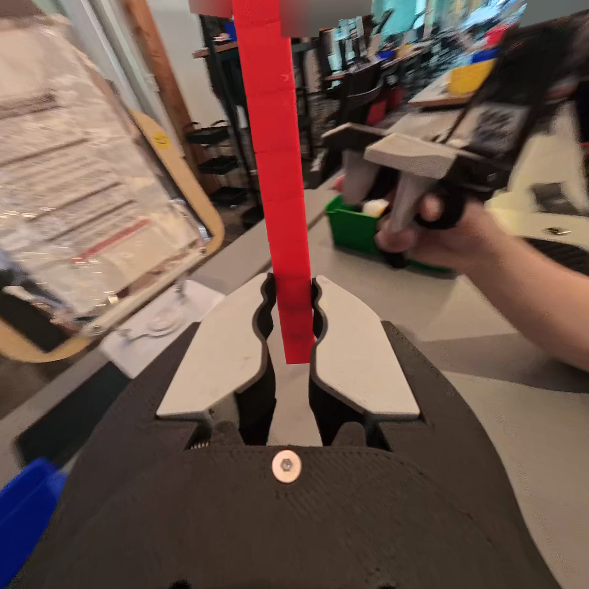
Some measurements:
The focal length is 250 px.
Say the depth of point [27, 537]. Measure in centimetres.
26.2 cm
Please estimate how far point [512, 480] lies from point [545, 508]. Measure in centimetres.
2.8 cm
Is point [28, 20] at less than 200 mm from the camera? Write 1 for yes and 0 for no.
0
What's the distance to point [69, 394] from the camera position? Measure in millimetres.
428 mm
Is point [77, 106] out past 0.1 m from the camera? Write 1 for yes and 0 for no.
1
